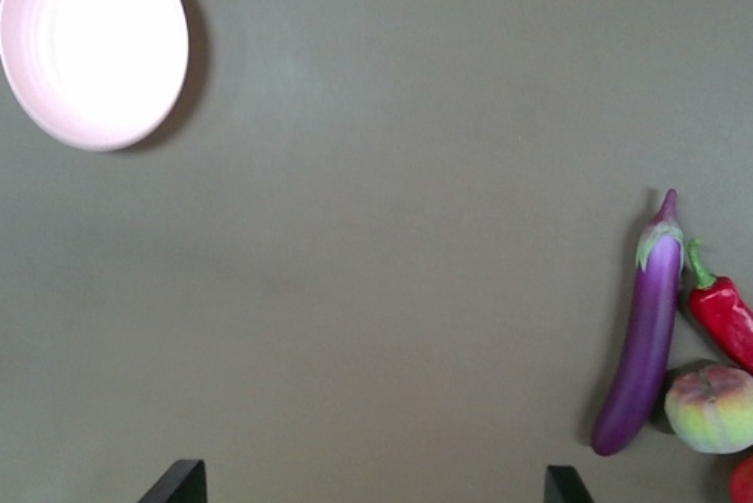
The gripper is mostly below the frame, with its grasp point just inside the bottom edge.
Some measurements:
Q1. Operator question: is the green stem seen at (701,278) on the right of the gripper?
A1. Yep.

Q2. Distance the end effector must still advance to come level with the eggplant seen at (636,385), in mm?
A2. 345 millimetres.

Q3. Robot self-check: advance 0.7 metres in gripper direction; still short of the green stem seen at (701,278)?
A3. Nope.

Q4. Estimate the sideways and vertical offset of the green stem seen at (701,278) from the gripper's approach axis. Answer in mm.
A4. 264 millimetres to the right, 35 millimetres up.

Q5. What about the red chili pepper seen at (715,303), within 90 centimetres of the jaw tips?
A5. Yep.

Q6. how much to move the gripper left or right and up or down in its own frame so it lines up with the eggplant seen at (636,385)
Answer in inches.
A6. 8.3 inches to the right, 2.4 inches down.

